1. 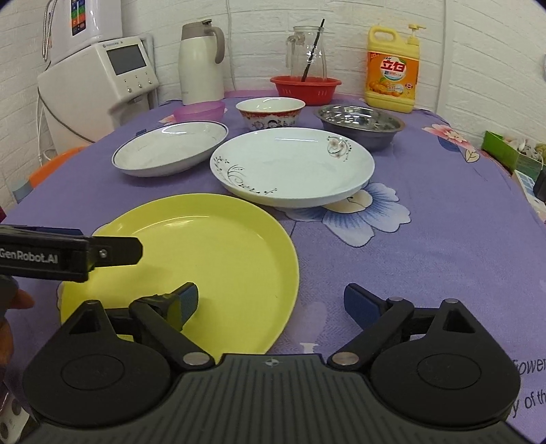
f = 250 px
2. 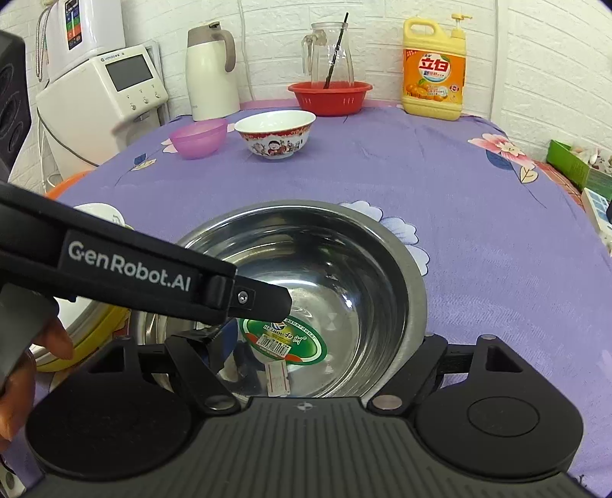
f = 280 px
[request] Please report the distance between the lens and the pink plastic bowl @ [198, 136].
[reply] 38.3 cm
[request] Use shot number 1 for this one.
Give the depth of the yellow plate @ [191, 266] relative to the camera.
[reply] 18.9 cm
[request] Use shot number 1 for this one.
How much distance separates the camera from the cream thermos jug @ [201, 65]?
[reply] 59.0 cm
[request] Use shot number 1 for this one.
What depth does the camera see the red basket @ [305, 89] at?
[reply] 54.6 cm
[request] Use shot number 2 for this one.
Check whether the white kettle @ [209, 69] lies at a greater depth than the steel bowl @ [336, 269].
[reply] yes
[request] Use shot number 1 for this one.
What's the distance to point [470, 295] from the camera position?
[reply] 15.1 cm
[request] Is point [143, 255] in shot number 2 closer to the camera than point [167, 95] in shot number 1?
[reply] yes
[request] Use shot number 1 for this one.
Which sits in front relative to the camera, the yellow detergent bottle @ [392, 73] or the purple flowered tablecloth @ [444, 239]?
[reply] the purple flowered tablecloth
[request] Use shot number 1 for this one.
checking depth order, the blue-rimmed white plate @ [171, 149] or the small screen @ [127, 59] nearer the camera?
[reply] the blue-rimmed white plate
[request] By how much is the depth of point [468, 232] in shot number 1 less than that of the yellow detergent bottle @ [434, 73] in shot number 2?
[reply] 27.7 cm
